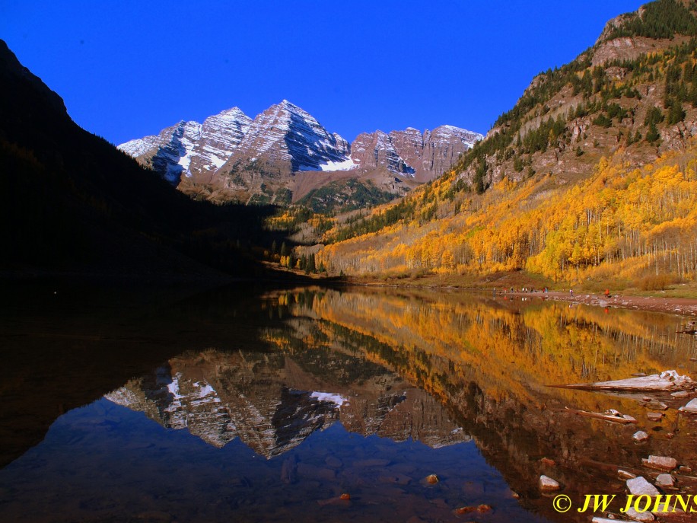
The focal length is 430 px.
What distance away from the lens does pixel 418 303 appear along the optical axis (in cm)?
6022

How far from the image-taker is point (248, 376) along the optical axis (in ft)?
49.3

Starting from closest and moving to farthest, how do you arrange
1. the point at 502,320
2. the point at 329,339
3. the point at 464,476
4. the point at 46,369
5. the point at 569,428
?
the point at 464,476, the point at 569,428, the point at 46,369, the point at 329,339, the point at 502,320

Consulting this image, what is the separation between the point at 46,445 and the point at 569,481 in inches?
377

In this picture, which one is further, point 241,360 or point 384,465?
point 241,360

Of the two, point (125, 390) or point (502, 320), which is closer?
point (125, 390)

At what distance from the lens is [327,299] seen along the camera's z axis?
223ft

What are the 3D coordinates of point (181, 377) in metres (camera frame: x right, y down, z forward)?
(-5.42, 3.77, 14.31)

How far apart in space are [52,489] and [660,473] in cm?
986

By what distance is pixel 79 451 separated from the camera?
840cm

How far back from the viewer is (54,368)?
1409 cm

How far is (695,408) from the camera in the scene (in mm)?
10462

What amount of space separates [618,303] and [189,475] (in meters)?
58.5

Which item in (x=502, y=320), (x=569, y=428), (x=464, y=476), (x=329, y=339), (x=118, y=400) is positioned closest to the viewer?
(x=464, y=476)

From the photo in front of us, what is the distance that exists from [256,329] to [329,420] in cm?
1744

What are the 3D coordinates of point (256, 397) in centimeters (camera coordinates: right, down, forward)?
(-267, 398, 1281)

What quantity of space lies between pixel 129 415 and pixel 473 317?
1297 inches

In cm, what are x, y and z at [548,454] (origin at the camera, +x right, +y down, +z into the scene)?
(394, 380, 841)

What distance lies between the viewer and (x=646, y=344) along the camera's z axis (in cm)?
2255

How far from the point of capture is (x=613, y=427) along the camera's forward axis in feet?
31.6

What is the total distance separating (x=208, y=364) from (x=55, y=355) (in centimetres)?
538

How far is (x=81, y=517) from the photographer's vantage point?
20.1 ft

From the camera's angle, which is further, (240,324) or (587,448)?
(240,324)
